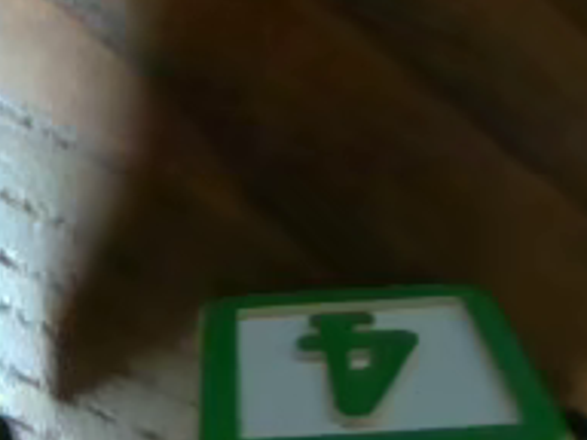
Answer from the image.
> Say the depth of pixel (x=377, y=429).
It's about 8.5 cm away.
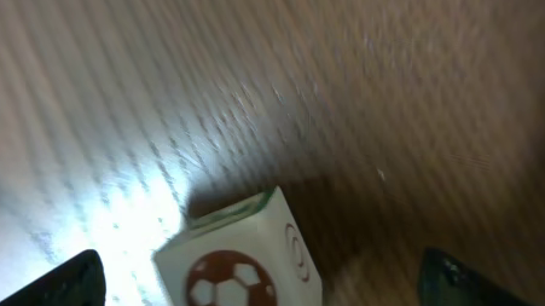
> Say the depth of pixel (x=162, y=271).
It's about 8.6 cm away.
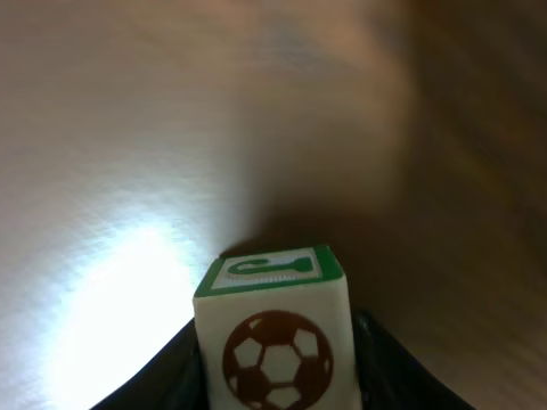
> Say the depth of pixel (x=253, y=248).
It's about 10.0 cm away.
